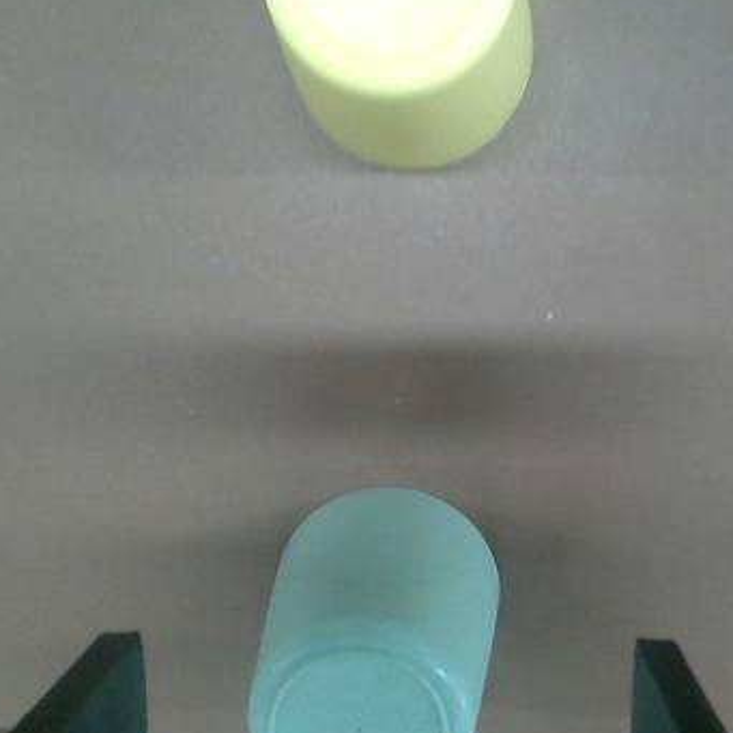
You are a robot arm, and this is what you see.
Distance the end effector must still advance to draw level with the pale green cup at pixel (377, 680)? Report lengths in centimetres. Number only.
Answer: 3.5
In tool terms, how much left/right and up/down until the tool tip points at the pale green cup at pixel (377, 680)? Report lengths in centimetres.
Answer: 0.7 to the left; 2.3 down
